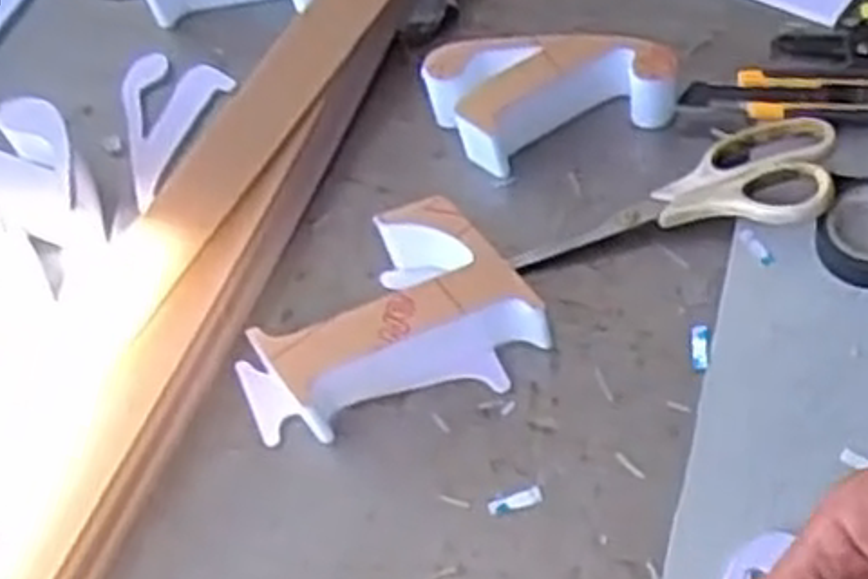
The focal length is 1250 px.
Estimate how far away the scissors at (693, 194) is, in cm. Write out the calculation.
Opposite edges: (510, 262), (831, 202)
True size across the view ≈ 17.7 cm
Apparent size = √((831 - 510)² + (262 - 202)²) = 327 px
Depth = focal length × true size / apparent size = 1250 × 17.7 / 327 = 67.7 cm
